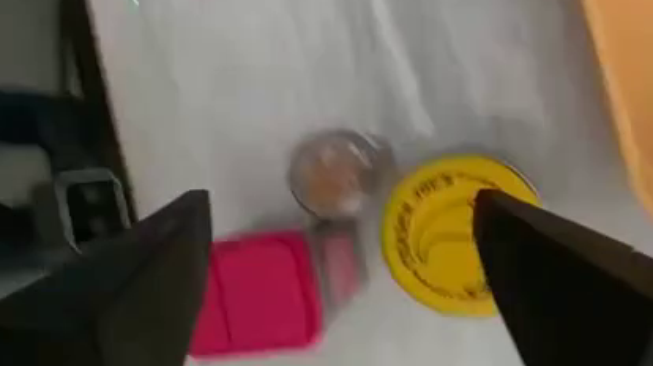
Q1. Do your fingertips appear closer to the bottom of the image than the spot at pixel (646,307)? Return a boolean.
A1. false

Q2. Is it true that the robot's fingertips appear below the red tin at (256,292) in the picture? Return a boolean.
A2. false

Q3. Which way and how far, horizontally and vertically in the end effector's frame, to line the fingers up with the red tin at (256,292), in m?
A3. left by 0.028 m / down by 0.078 m

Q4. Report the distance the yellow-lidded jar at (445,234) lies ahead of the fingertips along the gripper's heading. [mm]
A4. 34 mm

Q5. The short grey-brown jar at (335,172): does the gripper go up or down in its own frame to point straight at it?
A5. down

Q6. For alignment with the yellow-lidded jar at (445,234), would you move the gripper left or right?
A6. right

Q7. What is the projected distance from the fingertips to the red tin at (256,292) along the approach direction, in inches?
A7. 2.7 in

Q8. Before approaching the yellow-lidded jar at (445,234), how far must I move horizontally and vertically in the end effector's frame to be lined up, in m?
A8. right by 0.033 m / down by 0.028 m

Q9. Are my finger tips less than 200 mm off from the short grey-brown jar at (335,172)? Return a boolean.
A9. true

